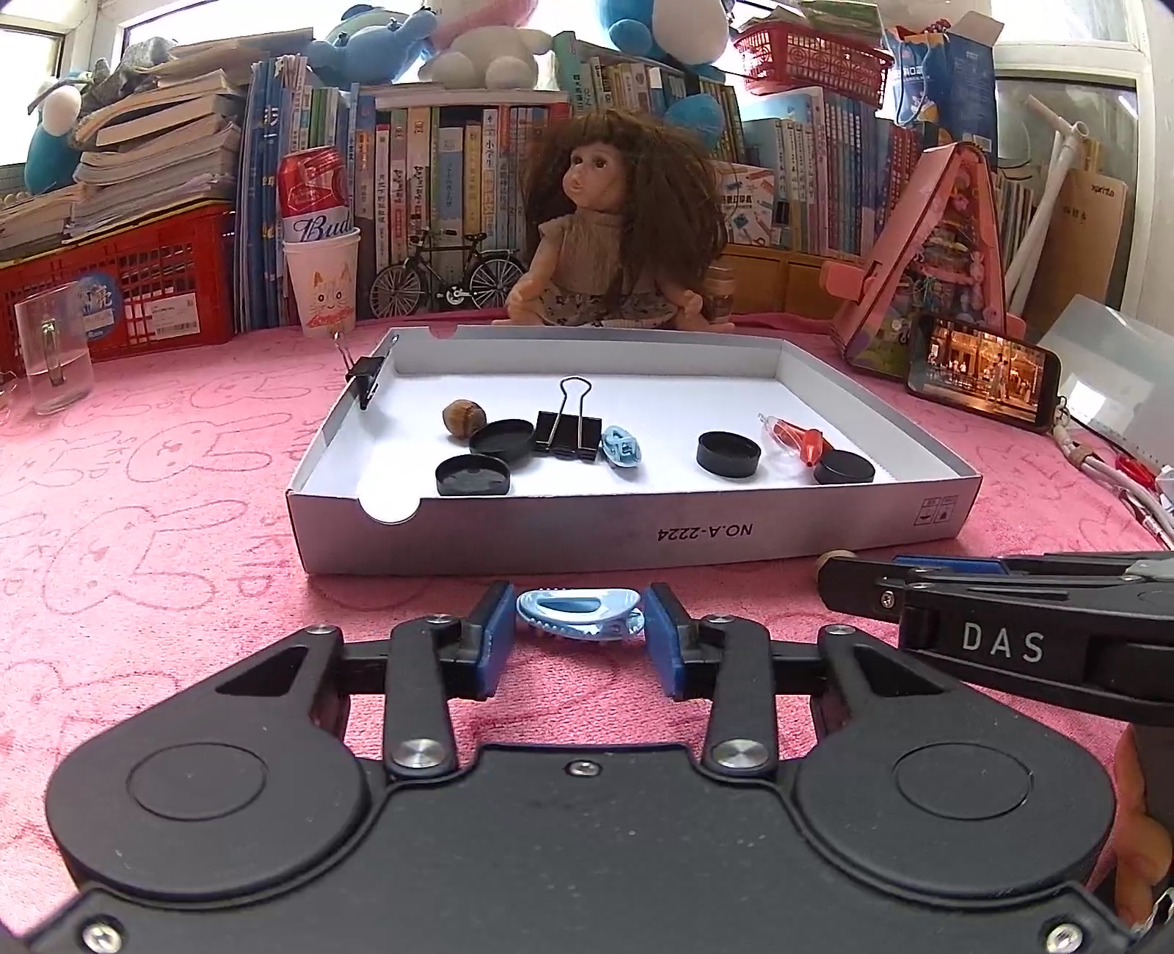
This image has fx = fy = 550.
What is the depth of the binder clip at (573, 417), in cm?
28.0
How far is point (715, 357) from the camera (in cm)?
40.4
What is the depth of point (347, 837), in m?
0.043
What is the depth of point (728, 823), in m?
0.048
